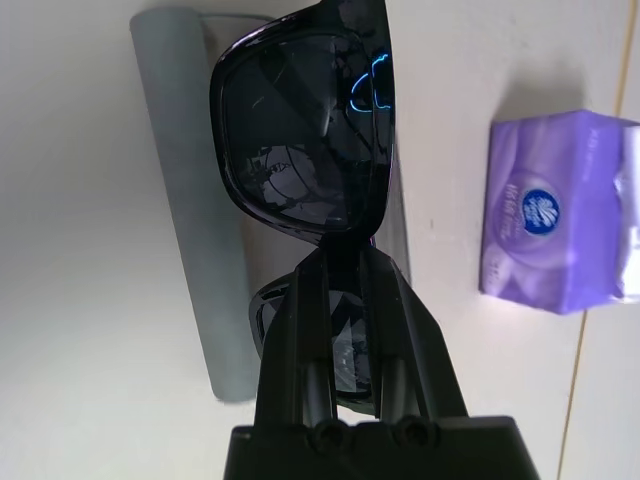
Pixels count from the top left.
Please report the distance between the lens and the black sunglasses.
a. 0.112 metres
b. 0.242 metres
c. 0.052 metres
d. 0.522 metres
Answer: a
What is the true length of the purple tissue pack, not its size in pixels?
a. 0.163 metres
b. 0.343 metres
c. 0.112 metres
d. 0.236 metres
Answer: c
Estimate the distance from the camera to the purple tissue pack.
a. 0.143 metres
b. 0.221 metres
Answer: b
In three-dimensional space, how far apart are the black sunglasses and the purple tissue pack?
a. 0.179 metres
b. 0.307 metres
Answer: a
